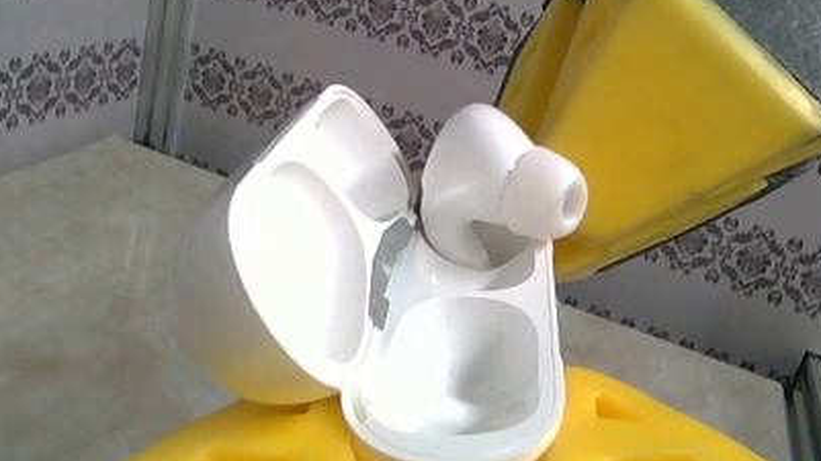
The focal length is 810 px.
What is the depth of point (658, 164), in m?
0.113
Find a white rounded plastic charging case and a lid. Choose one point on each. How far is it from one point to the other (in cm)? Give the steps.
White rounded plastic charging case: at (314, 287), depth ≈ 7.8 cm
Lid: at (289, 253), depth ≈ 7.8 cm
Difference in the image plane ≈ 0.4 cm
Depth difference = 7.8 − 7.8 = 0.0 cm
Total distance = √(difference in the image plane² + depth difference²) = √(0.4² + 0.0²) = 0.4 cm
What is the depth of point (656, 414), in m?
0.080
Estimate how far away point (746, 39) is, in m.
0.110
